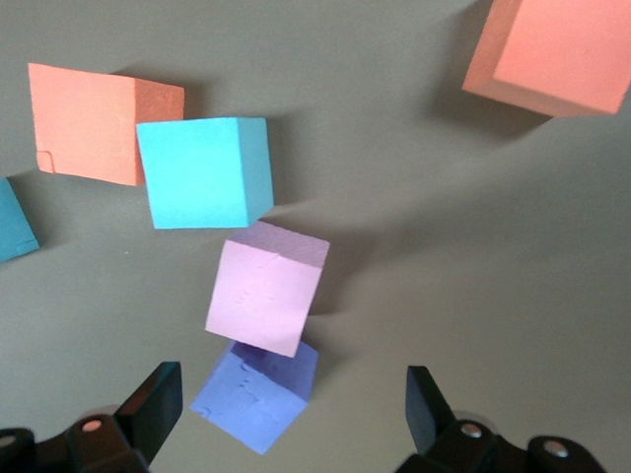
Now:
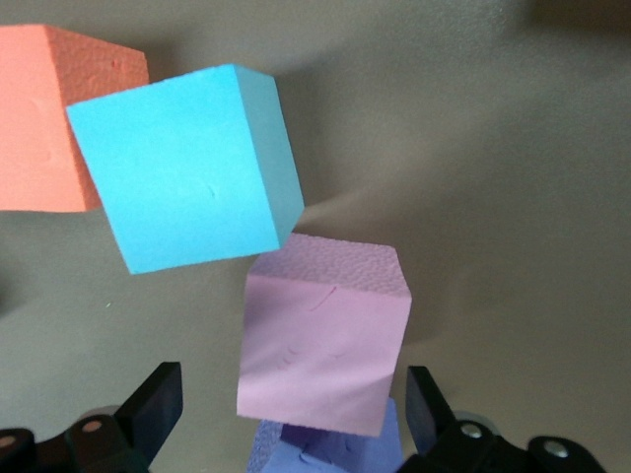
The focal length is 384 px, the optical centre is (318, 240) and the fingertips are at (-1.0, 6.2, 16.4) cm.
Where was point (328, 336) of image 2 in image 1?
[269, 285]
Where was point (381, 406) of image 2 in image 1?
[296, 336]
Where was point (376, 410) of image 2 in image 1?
[293, 339]
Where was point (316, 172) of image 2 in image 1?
[284, 184]
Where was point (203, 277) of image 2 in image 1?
[198, 236]
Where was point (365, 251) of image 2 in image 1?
[308, 241]
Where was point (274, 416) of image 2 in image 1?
[229, 334]
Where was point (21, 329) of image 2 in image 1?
[57, 261]
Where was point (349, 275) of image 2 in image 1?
[289, 251]
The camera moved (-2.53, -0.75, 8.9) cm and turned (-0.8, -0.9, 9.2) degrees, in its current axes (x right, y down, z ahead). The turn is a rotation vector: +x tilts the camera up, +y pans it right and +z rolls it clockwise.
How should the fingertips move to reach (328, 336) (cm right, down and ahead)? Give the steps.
In image 1: (269, 285)
Lens distortion: small
Corrected for the turn = (269, 285) rotated by (0.8, 0.9, -9.2) degrees = (283, 286)
Shift in y = 286 - 336 = -50 px
Pixels from centre = 286 - 240 = 46 px
Depth = (focal length * move down - pixels from centre * move ahead) / shift = (384 * (-0.75) - 46 * 8.9) / (-50) = (-288 - 409.4) / (-50) = -697.4 / (-50) = 13.9 cm
Right of the camera = (x - centre x) * depth / focal length = (328 - 318) * 13.9 / 384 = 0.4 cm
Down from the camera = (y - centre y) * depth / focal length = (336 - 240) * 13.9 / 384 = 3.5 cm
Offset = (right, down, depth) - fingertips = (0.4, 3.5, 13.9) - (-1.0, 6.2, 16.4) = (1.4, -2.7, -2.5) cm
Would closing now pinch that exact spot? no
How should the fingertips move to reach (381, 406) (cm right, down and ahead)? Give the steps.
In image 1: (296, 336)
Lens distortion: small
Corrected for the turn = (296, 336) rotated by (0.8, 0.9, -9.2) degrees = (317, 332)
Shift in y = 332 - 406 = -74 px
Pixels from centre = 332 - 240 = 92 px
Depth = (focal length * move down - pixels from centre * move ahead) / shift = (384 * (-0.75) - 92 * 8.9) / (-74) = (-288 - 818.8) / (-74) = -1106.8 / (-74) = 15.0 cm
Right of the camera = (x - centre x) * depth / focal length = (381 - 318) * 15.0 / 384 = 2.5 cm
Down from the camera = (y - centre y) * depth / focal length = (406 - 240) * 15.0 / 384 = 6.5 cm
Offset = (right, down, depth) - fingertips = (2.5, 6.5, 15.0) - (-1.0, 6.2, 16.4) = (3.5, 0.3, -1.4) cm
Would closing now pinch that exact spot? maybe
